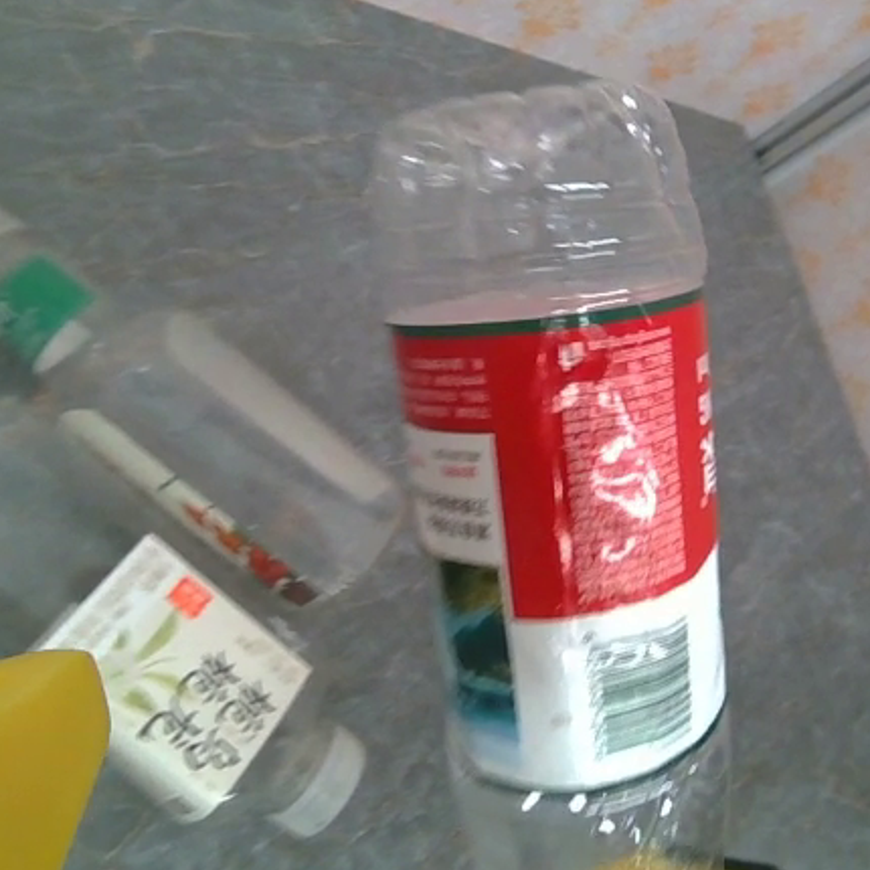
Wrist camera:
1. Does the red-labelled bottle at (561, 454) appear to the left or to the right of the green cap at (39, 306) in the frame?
Right
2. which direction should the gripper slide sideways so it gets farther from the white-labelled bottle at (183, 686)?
Right
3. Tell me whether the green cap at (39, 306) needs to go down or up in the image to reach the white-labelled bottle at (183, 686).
Down
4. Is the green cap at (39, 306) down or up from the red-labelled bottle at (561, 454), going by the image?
Up
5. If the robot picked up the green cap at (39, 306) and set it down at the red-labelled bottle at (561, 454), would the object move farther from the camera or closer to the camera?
Closer
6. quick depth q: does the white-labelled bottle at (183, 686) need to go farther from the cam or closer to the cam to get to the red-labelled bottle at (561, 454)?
Closer
